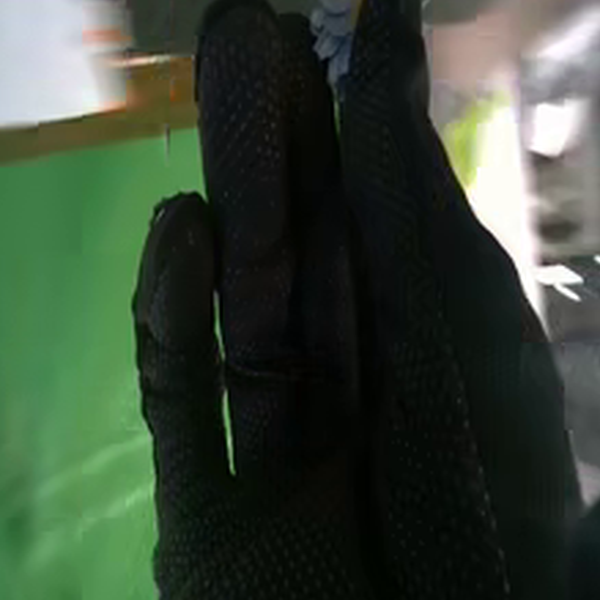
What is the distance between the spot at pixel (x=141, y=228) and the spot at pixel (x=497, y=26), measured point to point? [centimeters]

47.7cm

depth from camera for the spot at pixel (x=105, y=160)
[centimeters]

36.9cm

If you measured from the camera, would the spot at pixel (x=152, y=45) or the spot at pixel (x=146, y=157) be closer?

the spot at pixel (x=152, y=45)

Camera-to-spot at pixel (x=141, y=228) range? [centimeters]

39.9cm

